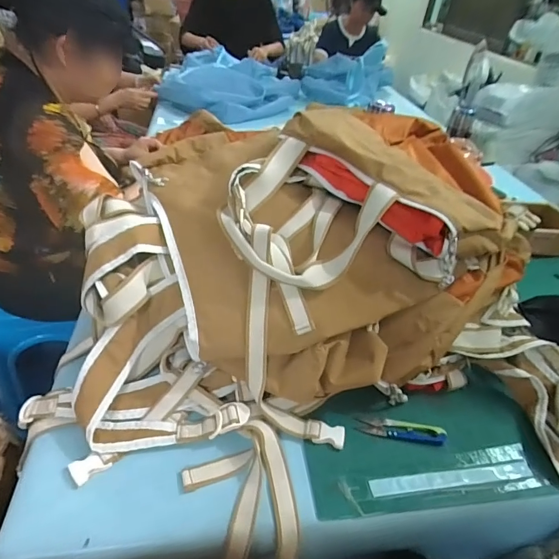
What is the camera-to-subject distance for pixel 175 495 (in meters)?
0.44

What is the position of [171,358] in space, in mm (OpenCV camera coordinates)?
(-148, 108, 543)

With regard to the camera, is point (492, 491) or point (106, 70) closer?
point (492, 491)

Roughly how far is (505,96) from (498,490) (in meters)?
2.29

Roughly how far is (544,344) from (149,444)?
56.0 centimetres

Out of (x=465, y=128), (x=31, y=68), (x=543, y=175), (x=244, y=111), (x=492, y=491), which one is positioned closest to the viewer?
(x=492, y=491)

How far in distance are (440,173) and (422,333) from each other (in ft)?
0.81

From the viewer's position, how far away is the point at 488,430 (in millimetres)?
563

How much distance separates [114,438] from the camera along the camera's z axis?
1.556 feet

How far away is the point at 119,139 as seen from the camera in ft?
5.43

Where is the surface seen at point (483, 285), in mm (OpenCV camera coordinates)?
(295, 8, 569)

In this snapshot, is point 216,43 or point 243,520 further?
point 216,43

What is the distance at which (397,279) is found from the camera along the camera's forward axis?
0.50 m

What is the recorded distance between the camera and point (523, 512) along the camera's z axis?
21.43 inches

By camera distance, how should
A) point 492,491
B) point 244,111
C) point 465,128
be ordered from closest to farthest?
point 492,491
point 465,128
point 244,111

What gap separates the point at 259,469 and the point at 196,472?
7.5 centimetres

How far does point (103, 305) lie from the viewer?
50.3cm

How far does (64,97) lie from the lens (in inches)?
31.66

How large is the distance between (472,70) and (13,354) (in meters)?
2.77

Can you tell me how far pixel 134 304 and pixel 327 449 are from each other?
31.0cm

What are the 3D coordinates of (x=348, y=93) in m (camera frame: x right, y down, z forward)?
(0.306, -0.826, 1.746)

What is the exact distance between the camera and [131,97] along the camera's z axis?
153.7 centimetres

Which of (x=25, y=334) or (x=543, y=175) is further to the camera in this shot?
(x=543, y=175)
